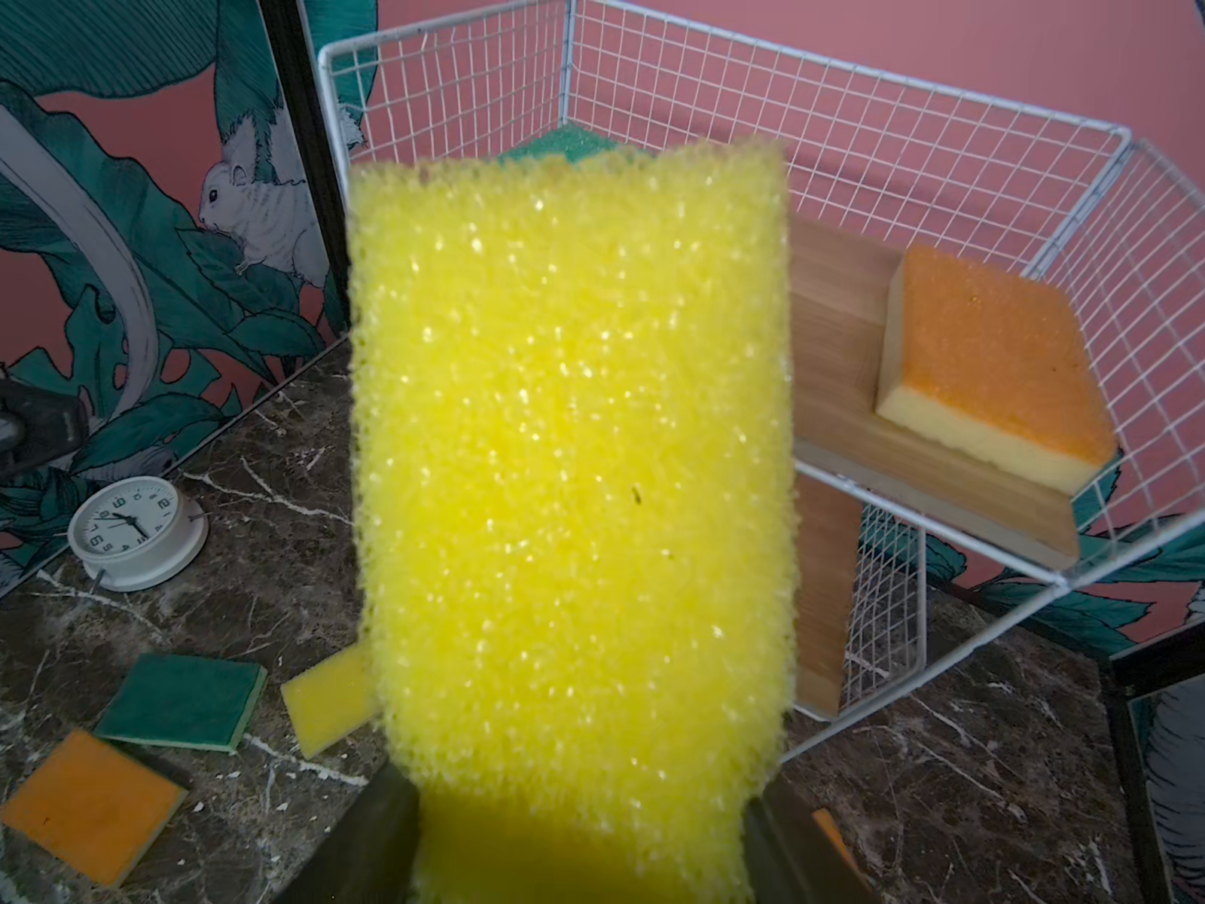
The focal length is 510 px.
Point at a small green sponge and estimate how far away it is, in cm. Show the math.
Location: (183, 701)
Endpoints: (117, 694), (252, 709)
Apparent size = √((252 - 117)² + (709 - 694)²) = 136 px
True size ≈ 12.4 cm
Depth = focal length · true size / apparent size = 510 · 12.4 / 136 = 46.5 cm
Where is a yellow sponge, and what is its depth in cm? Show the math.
Location: (570, 365)
Endpoints: (359, 533), (794, 521)
Apparent size = √((794 - 359)² + (533 - 521)²) = 435 px
True size ≈ 7.1 cm
Depth = focal length · true size / apparent size = 510 · 7.1 / 435 = 8.3 cm
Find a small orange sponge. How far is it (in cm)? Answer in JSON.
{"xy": [93, 807], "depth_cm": 41.5}
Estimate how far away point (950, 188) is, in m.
0.446
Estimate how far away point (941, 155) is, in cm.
43.5
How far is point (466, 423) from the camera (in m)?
0.079
